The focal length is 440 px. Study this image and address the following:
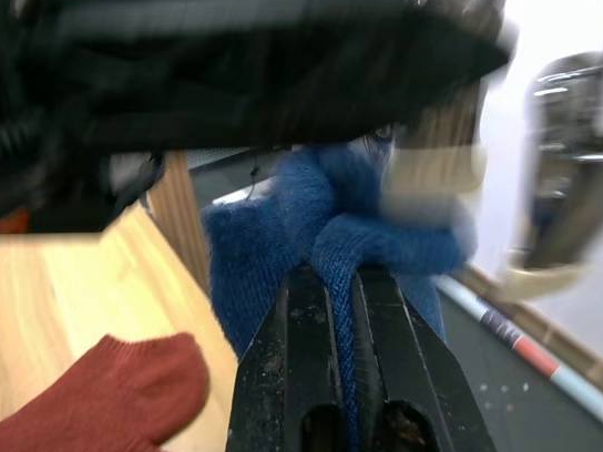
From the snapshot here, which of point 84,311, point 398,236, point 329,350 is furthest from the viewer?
point 84,311

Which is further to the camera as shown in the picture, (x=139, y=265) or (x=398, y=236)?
(x=139, y=265)

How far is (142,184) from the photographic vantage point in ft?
0.33

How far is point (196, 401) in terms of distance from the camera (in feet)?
0.90

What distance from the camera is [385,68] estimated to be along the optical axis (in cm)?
7.8

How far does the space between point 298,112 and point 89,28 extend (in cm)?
3.9

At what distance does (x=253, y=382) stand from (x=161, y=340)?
26.9 centimetres

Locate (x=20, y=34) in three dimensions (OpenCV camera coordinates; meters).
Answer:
(-0.048, -0.033, 0.072)

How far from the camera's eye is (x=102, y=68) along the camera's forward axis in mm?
74

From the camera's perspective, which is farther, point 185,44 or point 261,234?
point 261,234

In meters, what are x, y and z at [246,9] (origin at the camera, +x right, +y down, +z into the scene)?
(-0.009, -0.036, 0.071)

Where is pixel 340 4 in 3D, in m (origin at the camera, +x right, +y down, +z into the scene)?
(0.007, -0.038, 0.073)

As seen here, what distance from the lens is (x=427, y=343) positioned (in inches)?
2.63

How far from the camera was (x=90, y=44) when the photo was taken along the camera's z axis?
0.07m

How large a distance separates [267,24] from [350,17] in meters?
0.01

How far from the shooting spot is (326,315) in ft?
0.23

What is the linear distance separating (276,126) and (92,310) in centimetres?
33.8

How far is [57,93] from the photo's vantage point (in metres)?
0.07

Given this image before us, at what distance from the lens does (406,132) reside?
0.286 ft

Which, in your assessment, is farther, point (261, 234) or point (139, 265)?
point (139, 265)

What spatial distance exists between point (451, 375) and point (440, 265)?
0.04 meters

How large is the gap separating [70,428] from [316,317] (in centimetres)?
26.0

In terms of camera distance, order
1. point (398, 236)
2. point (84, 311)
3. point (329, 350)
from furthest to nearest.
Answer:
point (84, 311)
point (398, 236)
point (329, 350)
